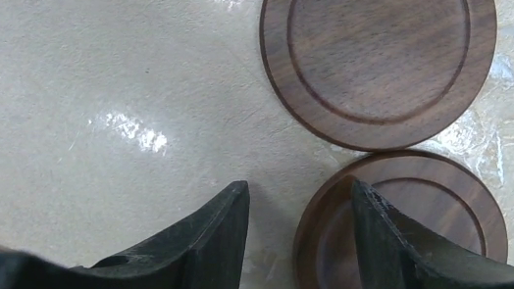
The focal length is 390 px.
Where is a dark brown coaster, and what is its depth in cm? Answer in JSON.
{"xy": [379, 15], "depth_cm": 14.4}
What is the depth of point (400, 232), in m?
0.092
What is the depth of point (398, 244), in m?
0.085
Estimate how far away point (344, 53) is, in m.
0.146
